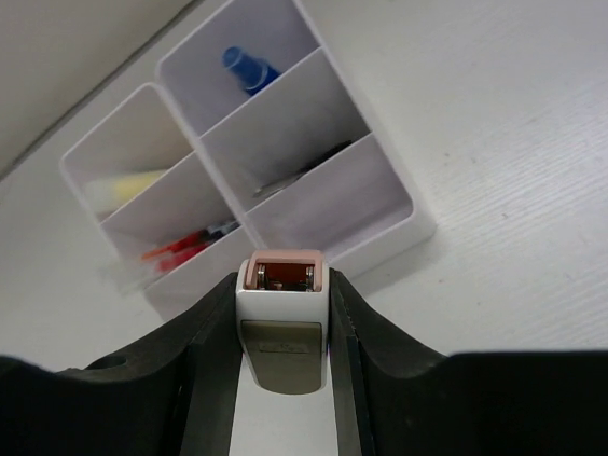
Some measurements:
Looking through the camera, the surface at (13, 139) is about 0.558 m away.
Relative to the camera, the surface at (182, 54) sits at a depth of 0.256 m.
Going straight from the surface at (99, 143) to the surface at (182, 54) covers 0.086 m.
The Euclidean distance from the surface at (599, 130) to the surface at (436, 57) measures 0.123 m.
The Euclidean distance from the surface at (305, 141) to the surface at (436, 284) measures 0.135 m.
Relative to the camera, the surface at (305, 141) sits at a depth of 0.306 m.
